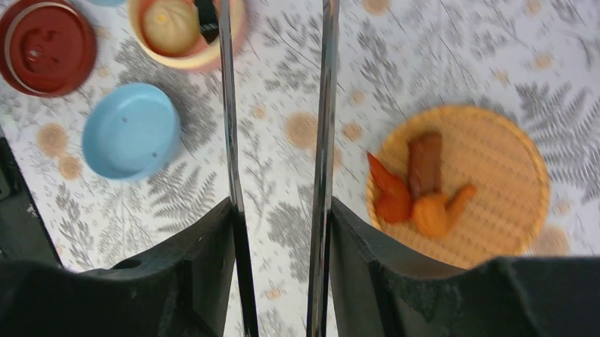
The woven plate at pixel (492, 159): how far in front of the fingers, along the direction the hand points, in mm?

135 mm

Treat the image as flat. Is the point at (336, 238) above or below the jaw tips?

below

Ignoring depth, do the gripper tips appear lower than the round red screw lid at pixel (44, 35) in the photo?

yes

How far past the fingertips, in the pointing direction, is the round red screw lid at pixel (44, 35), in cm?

27.9 cm

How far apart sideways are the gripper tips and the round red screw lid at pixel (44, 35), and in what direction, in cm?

28.2 cm to the left

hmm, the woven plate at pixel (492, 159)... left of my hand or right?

right

